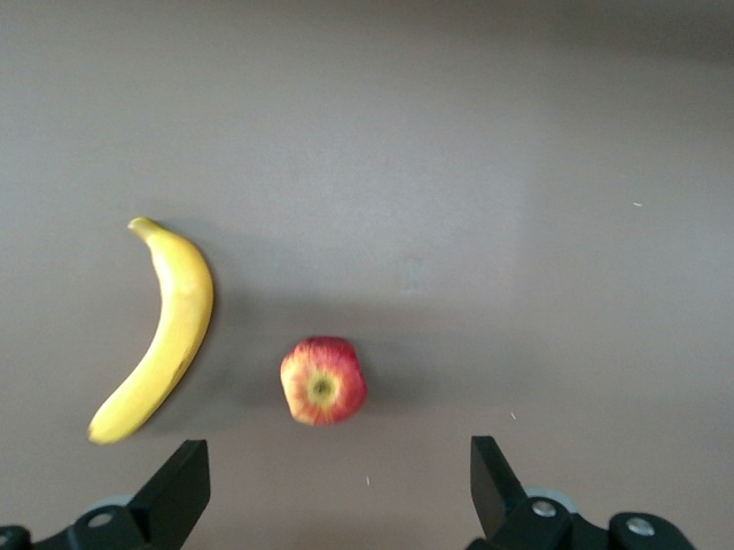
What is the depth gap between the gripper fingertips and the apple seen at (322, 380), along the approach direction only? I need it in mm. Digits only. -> 180
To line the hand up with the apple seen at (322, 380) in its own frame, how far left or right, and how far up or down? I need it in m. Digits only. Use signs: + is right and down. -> -0.027, 0.032
